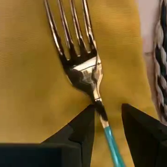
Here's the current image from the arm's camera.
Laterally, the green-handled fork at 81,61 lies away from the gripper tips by 19 mm left.
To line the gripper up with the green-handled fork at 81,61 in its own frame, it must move 37 mm up.
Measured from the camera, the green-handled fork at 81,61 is 96 mm away.
